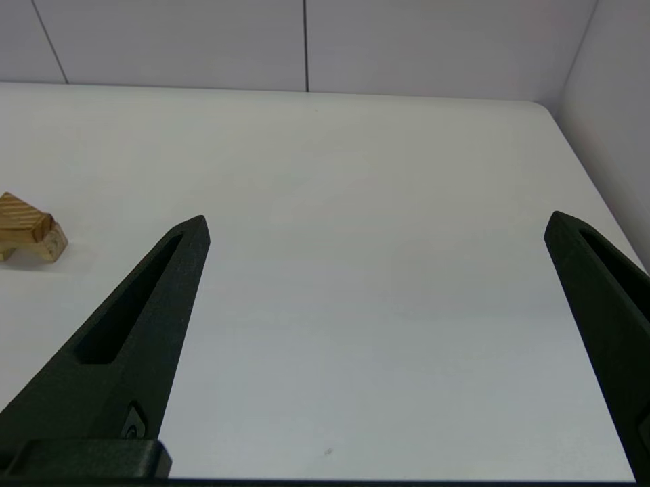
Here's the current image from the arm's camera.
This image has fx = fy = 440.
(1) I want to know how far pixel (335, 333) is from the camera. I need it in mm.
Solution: around 375 millimeters
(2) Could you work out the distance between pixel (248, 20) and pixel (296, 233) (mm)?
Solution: around 352 millimeters
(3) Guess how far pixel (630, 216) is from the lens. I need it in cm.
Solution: around 48.9 centimeters
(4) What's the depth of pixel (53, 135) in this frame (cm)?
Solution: around 62.1 centimeters
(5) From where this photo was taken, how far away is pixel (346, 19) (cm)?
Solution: around 61.4 centimeters
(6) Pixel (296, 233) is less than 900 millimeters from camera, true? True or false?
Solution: true
